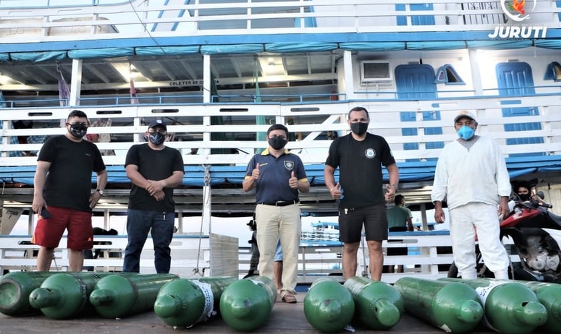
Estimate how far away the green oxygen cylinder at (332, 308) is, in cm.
207.4
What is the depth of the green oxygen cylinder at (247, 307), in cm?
208.4
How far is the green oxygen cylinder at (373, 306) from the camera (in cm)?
215.4
